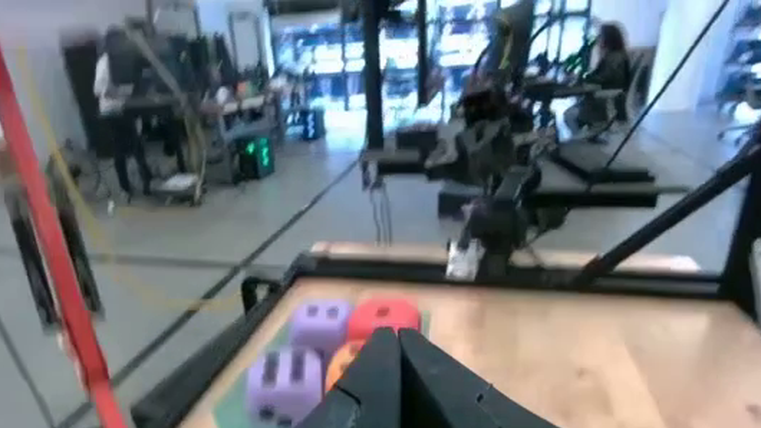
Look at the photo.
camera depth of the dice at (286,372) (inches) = 19.0
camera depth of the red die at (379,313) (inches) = 21.9
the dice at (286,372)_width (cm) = 7.3
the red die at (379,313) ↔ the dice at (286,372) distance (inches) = 5.3
